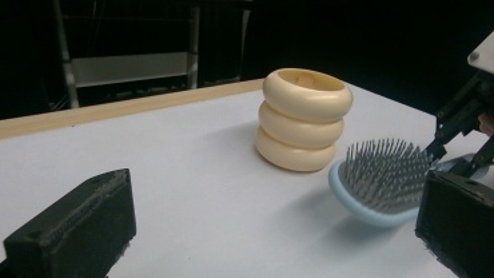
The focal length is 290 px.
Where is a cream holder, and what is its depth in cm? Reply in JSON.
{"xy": [305, 106], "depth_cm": 29.5}
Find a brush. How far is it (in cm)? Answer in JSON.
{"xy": [375, 178], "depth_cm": 23.1}
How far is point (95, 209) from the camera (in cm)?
6.8
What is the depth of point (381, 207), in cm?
21.9
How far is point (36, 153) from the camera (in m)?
0.303
